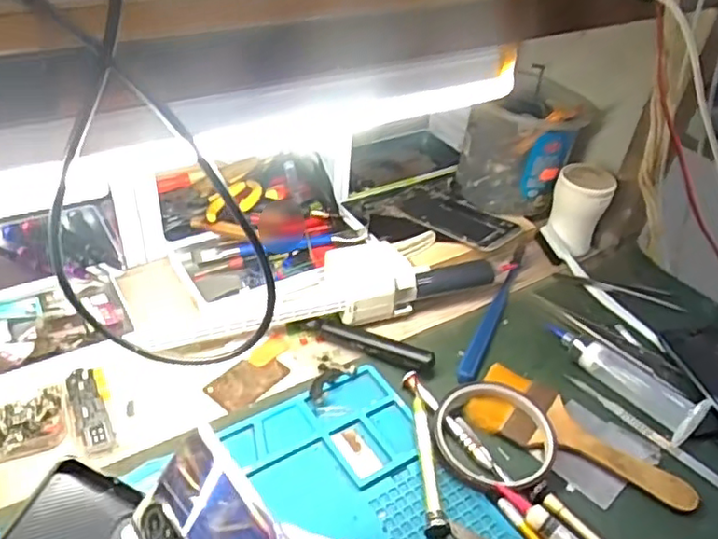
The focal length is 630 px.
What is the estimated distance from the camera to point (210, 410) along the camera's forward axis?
46.7 centimetres

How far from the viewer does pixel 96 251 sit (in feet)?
1.85

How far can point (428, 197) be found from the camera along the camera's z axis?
716 mm

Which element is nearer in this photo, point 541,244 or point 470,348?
point 470,348

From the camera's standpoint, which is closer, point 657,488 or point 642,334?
point 657,488

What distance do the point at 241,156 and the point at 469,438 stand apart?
0.39 metres

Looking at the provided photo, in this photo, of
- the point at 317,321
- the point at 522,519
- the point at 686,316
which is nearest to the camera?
the point at 522,519

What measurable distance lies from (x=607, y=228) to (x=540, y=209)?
7.0 centimetres

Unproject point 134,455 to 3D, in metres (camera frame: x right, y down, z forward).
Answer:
(-0.155, 0.128, 0.433)

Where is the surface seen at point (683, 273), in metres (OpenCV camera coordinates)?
(0.323, 0.004, 0.627)

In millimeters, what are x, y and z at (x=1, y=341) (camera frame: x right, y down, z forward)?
(-284, 57, 499)

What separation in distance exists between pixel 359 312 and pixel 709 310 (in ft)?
1.14

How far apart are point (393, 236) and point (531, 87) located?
0.757ft

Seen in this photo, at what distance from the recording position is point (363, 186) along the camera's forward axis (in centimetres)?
71.4

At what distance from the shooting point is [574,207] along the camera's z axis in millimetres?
617

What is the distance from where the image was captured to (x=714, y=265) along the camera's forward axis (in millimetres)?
582

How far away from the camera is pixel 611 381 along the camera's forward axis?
20.05 inches

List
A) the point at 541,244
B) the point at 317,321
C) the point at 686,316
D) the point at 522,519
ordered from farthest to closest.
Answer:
1. the point at 541,244
2. the point at 686,316
3. the point at 317,321
4. the point at 522,519

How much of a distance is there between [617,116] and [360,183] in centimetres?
27.9

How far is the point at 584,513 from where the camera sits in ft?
1.40

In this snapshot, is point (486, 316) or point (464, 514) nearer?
point (464, 514)

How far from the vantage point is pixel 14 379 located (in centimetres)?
46.9

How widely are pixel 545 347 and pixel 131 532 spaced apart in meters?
0.35
